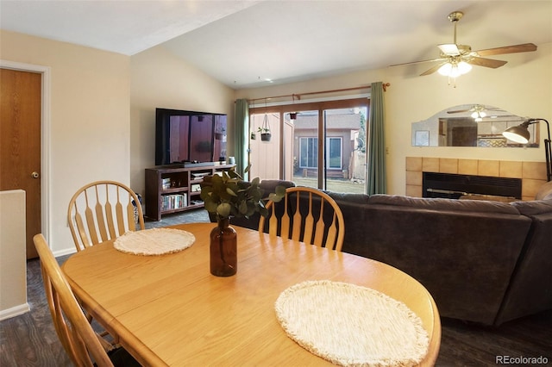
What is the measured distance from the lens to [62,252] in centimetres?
337

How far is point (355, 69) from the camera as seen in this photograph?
199 inches

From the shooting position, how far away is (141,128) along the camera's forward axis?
5082 mm

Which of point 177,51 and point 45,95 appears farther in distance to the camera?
point 177,51

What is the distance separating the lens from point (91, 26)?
9.58 feet

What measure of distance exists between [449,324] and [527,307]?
0.48m

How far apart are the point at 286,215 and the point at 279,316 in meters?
0.93

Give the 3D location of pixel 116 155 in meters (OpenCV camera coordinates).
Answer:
(-1.91, -0.34, 3.71)

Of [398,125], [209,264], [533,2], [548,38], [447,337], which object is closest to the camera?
[209,264]

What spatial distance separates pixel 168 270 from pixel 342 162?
482cm

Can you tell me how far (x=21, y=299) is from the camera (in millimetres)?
2191

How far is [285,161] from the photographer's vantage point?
20.5 feet

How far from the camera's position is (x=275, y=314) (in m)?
0.85

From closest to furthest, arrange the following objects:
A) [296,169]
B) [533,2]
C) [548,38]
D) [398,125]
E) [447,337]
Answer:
[447,337] < [533,2] < [548,38] < [398,125] < [296,169]

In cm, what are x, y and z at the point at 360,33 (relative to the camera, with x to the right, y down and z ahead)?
(110, -194, 398)

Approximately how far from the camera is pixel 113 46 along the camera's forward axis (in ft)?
11.2

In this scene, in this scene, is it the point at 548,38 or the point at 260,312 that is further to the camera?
the point at 548,38

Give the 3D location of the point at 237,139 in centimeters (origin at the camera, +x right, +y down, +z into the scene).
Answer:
(-81, -93, 647)

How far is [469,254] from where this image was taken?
1.82 m

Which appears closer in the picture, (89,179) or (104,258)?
(104,258)

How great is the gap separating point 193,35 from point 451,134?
409 centimetres

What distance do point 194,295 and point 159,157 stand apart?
4504 mm

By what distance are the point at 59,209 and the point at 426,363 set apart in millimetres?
3737
